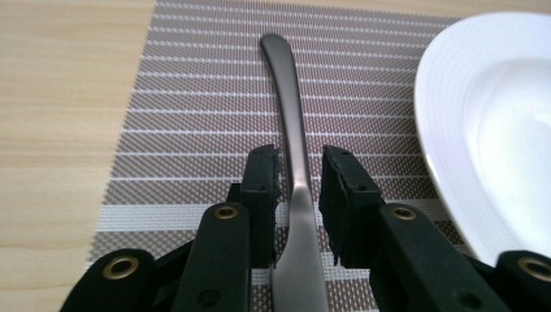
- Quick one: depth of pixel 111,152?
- 130 mm or so.
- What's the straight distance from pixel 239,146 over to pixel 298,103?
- roughly 40 mm
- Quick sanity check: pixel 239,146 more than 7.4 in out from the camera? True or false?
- false
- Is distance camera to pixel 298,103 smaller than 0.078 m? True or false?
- false
